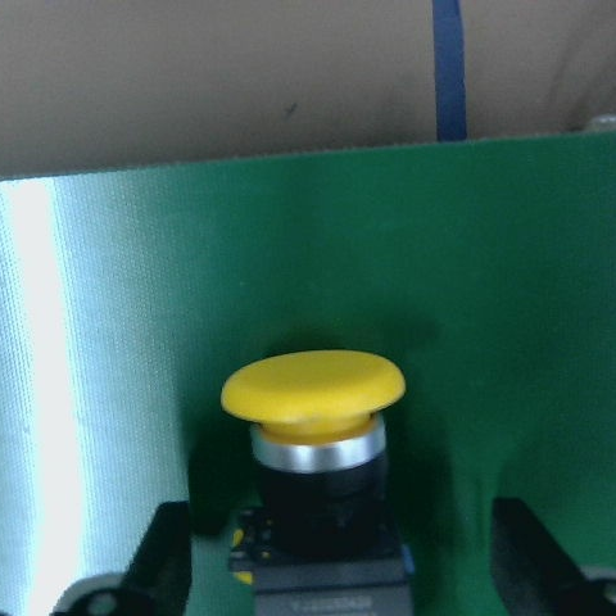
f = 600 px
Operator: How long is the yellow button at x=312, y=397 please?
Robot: Approx. 4.0 cm.
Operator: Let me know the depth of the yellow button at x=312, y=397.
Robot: Approx. 12.6 cm.
